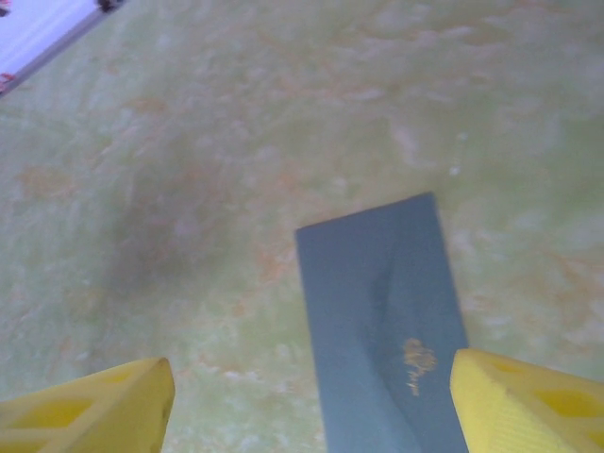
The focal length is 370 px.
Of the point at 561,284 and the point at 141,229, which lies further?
the point at 141,229

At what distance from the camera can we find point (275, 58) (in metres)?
0.328

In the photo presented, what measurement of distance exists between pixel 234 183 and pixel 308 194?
80mm

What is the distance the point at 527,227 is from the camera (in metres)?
0.216

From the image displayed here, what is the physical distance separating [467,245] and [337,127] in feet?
0.431

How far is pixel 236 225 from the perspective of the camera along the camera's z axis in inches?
13.04

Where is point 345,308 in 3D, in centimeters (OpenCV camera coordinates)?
(3.0, 5.9, 26.8)

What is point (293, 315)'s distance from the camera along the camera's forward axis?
0.292 m

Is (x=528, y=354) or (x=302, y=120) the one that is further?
(x=302, y=120)

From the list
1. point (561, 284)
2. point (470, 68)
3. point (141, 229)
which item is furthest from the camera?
point (141, 229)

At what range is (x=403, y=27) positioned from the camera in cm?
26.8

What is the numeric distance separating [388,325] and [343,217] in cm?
8.4

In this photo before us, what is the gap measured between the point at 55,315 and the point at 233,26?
1.384ft

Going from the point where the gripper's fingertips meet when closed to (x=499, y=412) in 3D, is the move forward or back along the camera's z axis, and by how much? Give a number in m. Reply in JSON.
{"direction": "back", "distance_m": 0.021}

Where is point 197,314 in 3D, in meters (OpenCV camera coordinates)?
(-0.101, 0.082, 0.345)

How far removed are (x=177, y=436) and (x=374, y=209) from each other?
281 millimetres

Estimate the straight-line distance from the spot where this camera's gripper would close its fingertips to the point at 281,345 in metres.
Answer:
0.211

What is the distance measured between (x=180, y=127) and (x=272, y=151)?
12.7 cm

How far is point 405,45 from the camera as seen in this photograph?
266mm

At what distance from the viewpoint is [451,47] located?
24.9cm

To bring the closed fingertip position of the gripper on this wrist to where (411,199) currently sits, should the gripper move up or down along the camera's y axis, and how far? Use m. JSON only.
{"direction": "up", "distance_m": 0.055}

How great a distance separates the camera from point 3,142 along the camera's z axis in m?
0.617

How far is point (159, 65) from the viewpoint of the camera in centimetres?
41.4

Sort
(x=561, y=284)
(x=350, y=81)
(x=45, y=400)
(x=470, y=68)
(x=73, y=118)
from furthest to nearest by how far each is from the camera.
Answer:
1. (x=73, y=118)
2. (x=350, y=81)
3. (x=470, y=68)
4. (x=561, y=284)
5. (x=45, y=400)

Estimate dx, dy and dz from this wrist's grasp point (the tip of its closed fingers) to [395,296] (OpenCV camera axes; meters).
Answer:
(0.060, 0.011, 0.157)

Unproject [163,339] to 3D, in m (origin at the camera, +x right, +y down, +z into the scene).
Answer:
(-0.141, 0.112, 0.366)

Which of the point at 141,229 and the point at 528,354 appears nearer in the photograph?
the point at 528,354
